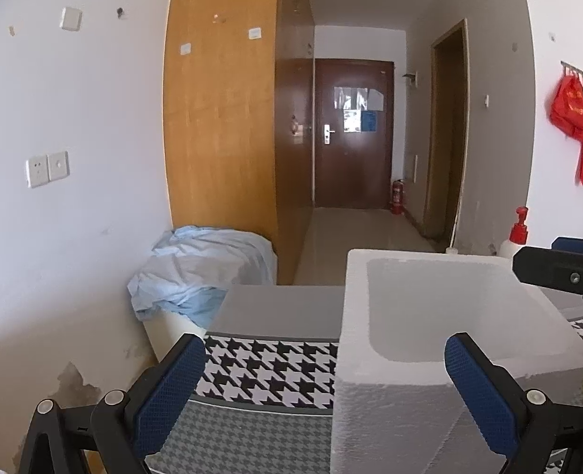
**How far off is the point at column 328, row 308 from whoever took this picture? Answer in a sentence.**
The distance between the lens and the point at column 328, row 308 is 0.470 m.

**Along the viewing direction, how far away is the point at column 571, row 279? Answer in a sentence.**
The distance from the camera to the point at column 571, row 279 comes out to 0.082 m.

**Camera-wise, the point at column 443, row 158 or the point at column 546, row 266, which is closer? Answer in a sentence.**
Of the point at column 443, row 158 and the point at column 546, row 266, the shallower in depth is the point at column 546, row 266.

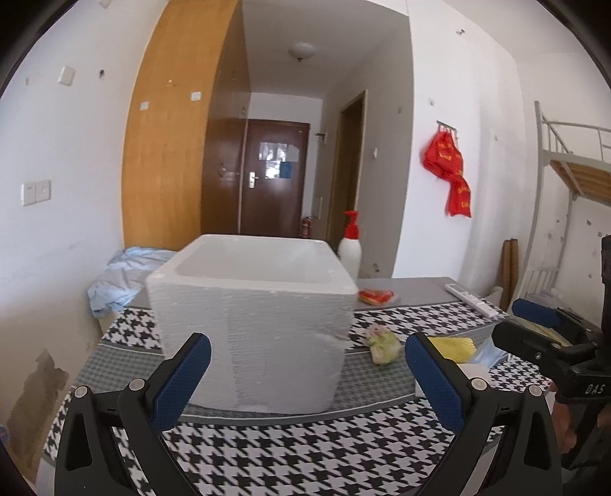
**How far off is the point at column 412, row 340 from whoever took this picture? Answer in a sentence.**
The distance between the lens and the point at column 412, row 340 is 0.102 m.

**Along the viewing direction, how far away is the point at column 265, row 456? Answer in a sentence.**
The distance from the camera to the point at column 265, row 456 comes out to 0.174 m.

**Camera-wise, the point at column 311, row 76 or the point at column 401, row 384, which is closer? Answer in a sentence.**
Of the point at column 311, row 76 and the point at column 401, row 384, the shallower in depth is the point at column 401, row 384.

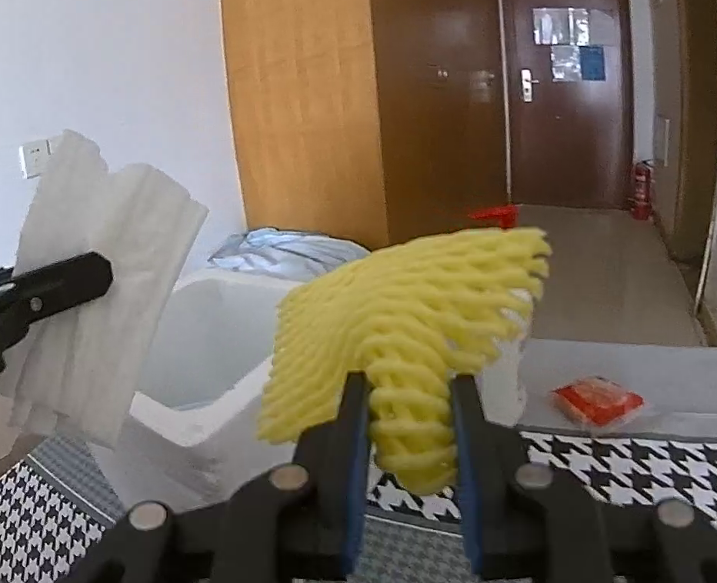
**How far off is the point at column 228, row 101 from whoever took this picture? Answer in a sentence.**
The distance between the lens and the point at column 228, row 101 is 1.580 m.

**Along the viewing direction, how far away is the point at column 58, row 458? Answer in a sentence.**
The distance from the camera to the point at column 58, row 458 comes out to 0.413 m.

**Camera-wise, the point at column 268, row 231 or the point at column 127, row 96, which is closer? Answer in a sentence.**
Of the point at column 268, row 231 and the point at column 127, row 96, the shallower in depth is the point at column 127, row 96.

